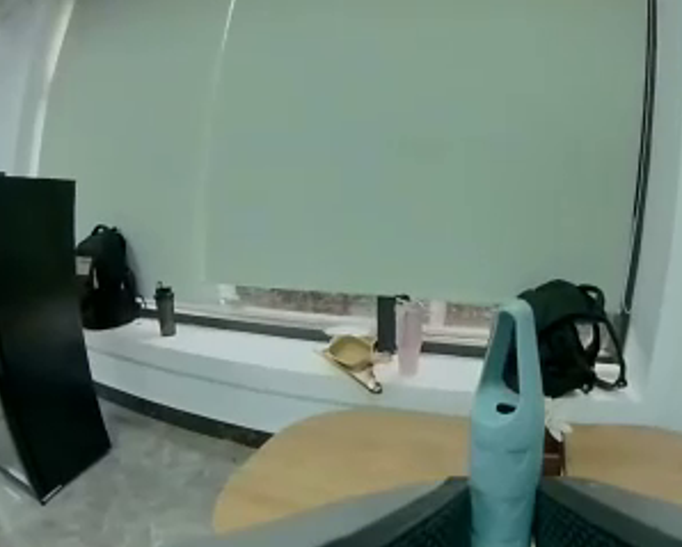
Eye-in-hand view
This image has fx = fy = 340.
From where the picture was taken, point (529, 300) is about 90 cm away.
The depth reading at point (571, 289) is 89 cm.
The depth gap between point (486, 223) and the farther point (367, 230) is 18 cm.
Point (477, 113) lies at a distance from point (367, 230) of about 56 cm.
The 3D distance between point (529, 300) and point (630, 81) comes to 88 cm.
